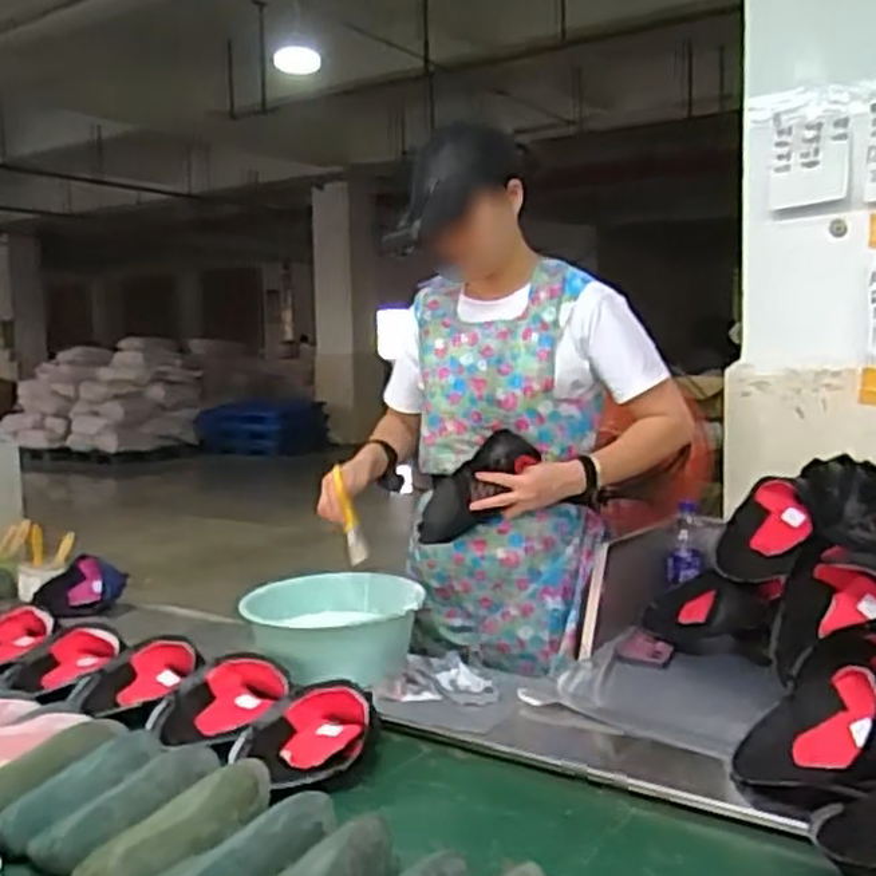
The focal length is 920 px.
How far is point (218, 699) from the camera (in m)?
1.352
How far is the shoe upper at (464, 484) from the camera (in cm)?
154.1
